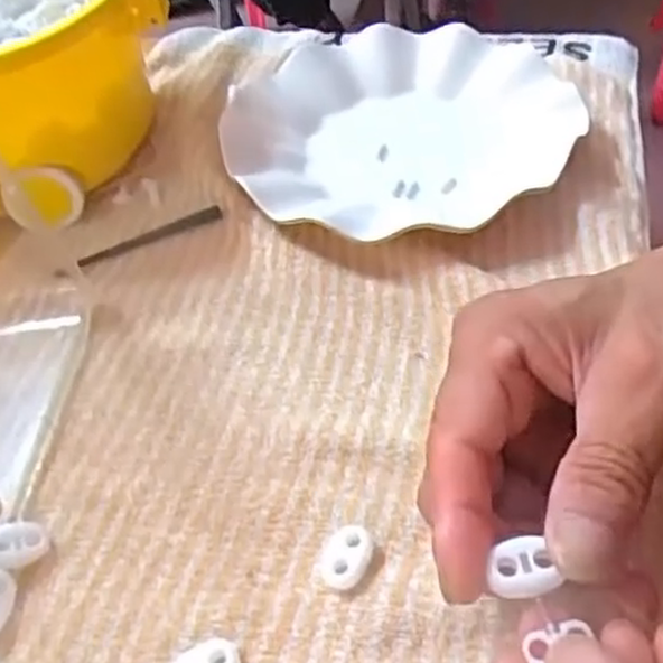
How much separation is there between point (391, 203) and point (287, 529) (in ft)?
0.59

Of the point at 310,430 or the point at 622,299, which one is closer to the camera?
the point at 622,299

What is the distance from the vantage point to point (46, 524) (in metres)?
0.33

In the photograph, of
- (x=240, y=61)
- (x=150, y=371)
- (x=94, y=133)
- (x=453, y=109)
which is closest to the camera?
(x=150, y=371)

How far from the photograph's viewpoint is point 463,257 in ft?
1.26

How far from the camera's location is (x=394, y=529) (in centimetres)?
31.0

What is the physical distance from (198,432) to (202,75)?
263 mm

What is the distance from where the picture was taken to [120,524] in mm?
325

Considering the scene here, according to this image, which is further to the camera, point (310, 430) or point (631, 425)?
point (310, 430)

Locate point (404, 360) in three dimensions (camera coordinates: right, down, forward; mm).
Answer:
(31, 12, 360)

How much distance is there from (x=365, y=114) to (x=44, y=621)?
0.31 m

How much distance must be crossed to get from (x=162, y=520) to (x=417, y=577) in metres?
0.10

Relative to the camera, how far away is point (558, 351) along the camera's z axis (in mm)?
253

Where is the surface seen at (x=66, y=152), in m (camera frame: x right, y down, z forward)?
(-0.132, -0.089, 0.417)

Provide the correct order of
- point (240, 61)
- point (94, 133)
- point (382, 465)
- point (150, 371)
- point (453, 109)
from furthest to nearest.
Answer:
point (240, 61) > point (453, 109) > point (94, 133) > point (150, 371) > point (382, 465)

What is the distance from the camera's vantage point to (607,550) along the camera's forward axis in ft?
0.75

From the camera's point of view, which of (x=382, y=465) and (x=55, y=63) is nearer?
(x=382, y=465)

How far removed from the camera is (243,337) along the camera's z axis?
14.92 inches

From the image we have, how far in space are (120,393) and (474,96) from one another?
25.2cm

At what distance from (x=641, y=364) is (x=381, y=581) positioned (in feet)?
0.38

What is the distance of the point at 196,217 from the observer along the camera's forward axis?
429mm

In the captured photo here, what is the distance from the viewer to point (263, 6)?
1333 mm

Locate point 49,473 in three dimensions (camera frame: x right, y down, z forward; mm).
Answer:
(-111, 55, 343)
